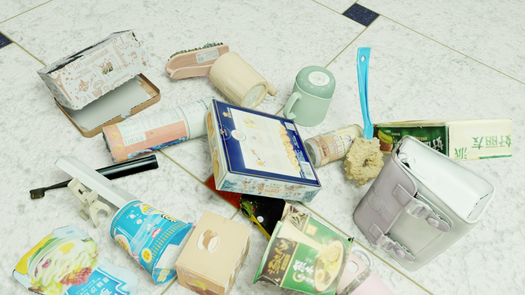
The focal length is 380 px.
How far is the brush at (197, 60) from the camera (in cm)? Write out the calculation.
Opposite edges: (166, 63), (229, 51)
True size across the view ≈ 14.1 cm
Size in the image = √((229 - 166)² + (63 - 51)²) = 64 px
Distance = focal length · true size / size in the image = 380 · 14.1 / 64 = 83.7 cm
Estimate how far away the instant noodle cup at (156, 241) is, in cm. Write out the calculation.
Opposite edges: (110, 223), (180, 254)
True size across the view ≈ 11.6 cm
Size in the image = √((180 - 110)² + (254 - 223)²) = 77 px
Distance = focal length · true size / size in the image = 380 · 11.6 / 77 = 57.2 cm
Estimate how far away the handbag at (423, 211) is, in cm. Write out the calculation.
Opposite edges: (453, 159), (392, 257)
True size across the view ≈ 18.0 cm
Size in the image = √((453 - 392)² + (257 - 159)²) = 115 px
Distance = focal length · true size / size in the image = 380 · 18.0 / 115 = 59.5 cm
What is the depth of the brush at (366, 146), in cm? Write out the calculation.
Opposite edges: (363, 47), (363, 185)
True size across the view ≈ 25.6 cm
Size in the image = 185 - 47 = 138 px
Distance = focal length · true size / size in the image = 380 · 25.6 / 138 = 70.5 cm
